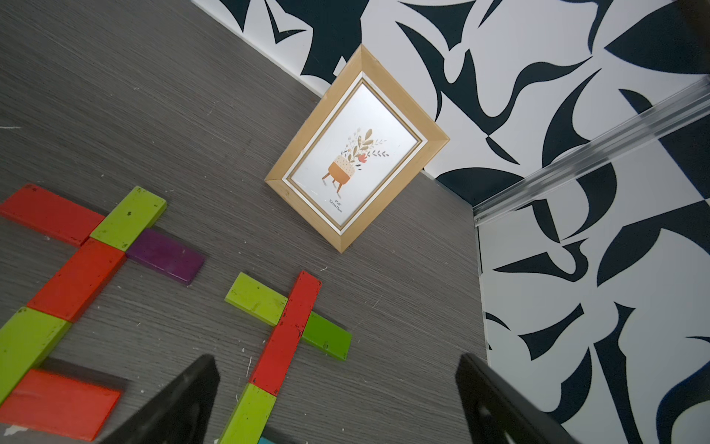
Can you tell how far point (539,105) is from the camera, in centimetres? 44.4 cm
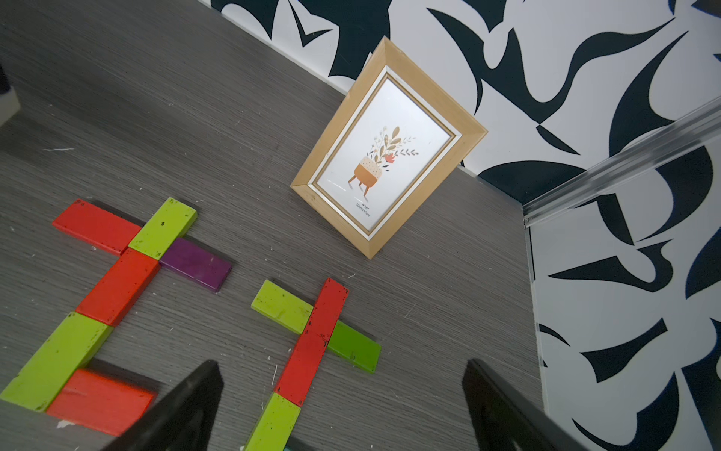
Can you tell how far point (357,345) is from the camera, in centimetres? 27.9 cm
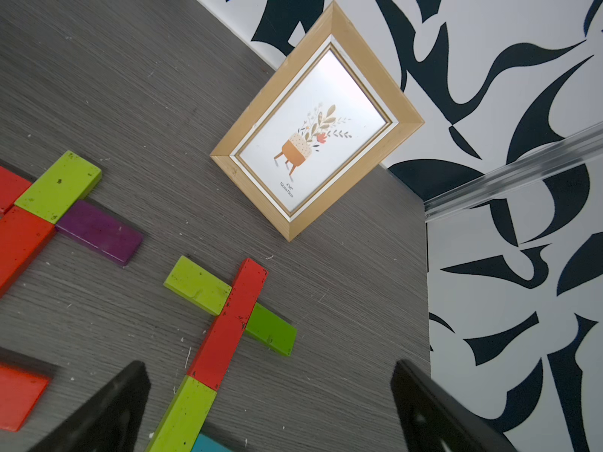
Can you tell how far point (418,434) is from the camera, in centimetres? 8.5 cm
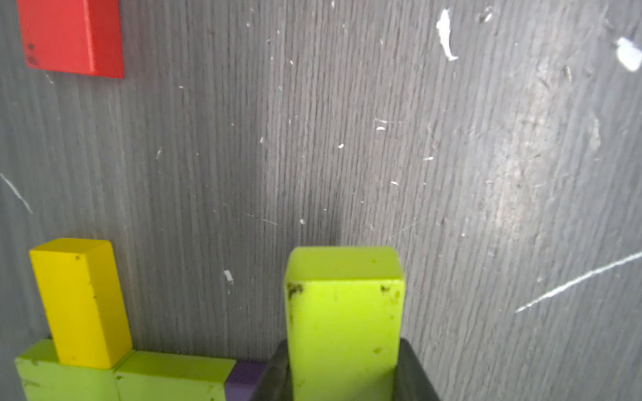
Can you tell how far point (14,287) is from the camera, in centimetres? 17.4 cm
